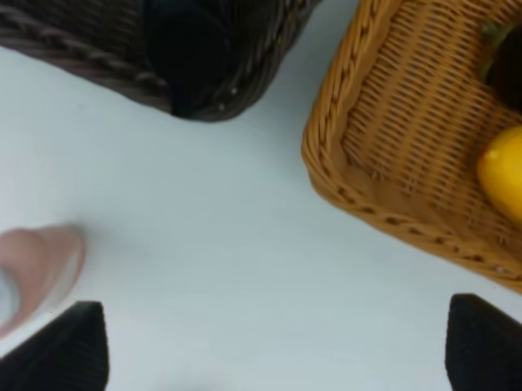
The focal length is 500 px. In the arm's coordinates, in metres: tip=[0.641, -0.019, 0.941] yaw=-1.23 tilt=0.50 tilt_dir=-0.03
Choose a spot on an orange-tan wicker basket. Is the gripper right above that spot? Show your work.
Orange-tan wicker basket: pixel (391, 122)
Where the gripper would land: (191, 264)
Error right in the image ≈ 0.125 m
Error up in the image ≈ 0.093 m
Image right, in the arm's axes = (cos(yaw), sin(yaw)) = (cos(-1.23), sin(-1.23)) = (0.334, -0.942)
Image up, in the arm's axes = (-sin(yaw), cos(yaw)) = (0.942, 0.334)
Move = error right × image right + error up × image up = 0.125 × (0.334, -0.942) + 0.093 × (0.942, 0.334) = (0.129, -0.087) m
New position = tip + move = (0.641, -0.019) + (0.129, -0.087) = (0.770, -0.106) m
Length of the move = √(0.129² + (-0.087)²) = 0.156 m
Lined up (within 0.02 m)? 0.156 ≥ 0.02, so no
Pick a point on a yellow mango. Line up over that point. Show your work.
Yellow mango: pixel (502, 171)
Where the gripper would land: (191, 264)
Error right in the image ≈ 0.169 m
Error up in the image ≈ 0.057 m
Image right, in the arm's axes = (cos(yaw), sin(yaw)) = (cos(-1.23), sin(-1.23)) = (0.334, -0.942)
Image up, in the arm's axes = (-sin(yaw), cos(yaw)) = (0.942, 0.334)
Move = error right × image right + error up × image up = 0.169 × (0.334, -0.942) + 0.057 × (0.942, 0.334) = (0.110, -0.140) m
New position = tip + move = (0.641, -0.019) + (0.110, -0.140) = (0.751, -0.159) m
Length of the move = √(0.110² + (-0.140)²) = 0.178 m
Lined up before the move (within 0.02 m)? 0.178 ≥ 0.02, so no
